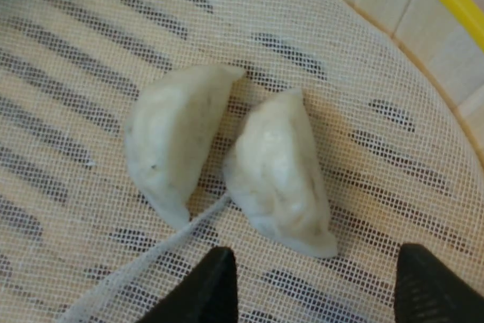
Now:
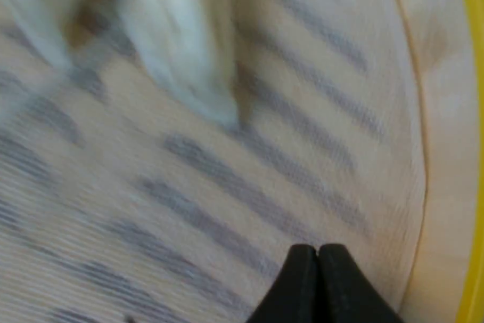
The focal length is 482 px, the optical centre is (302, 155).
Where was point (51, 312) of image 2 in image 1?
out of view
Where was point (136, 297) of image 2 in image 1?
out of view
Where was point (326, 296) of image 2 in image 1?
on the gripper
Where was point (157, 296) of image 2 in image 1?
out of view
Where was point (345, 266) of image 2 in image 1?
on the gripper
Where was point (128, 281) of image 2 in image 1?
out of view
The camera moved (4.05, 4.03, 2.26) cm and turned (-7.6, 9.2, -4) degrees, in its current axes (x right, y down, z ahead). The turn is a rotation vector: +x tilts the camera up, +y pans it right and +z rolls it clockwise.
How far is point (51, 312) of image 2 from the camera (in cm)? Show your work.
In image 1: out of view, so can't triangulate
Depth by eye ≈ 12.8 cm
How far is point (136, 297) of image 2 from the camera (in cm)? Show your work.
In image 1: out of view, so can't triangulate
Depth by eye ≈ 13.5 cm
